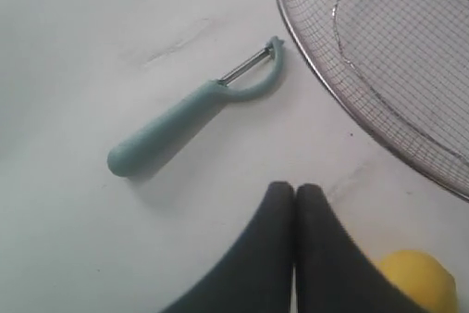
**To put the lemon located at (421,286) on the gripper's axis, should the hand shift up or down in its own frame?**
down

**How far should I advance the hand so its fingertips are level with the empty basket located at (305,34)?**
~235 mm

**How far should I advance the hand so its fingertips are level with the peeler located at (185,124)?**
~222 mm

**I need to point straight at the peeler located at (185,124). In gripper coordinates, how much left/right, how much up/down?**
83 mm to the left; 69 mm down

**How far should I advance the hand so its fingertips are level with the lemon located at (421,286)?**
~113 mm

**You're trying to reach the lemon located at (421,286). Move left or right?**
right

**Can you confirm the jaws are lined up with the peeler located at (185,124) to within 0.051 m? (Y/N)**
N

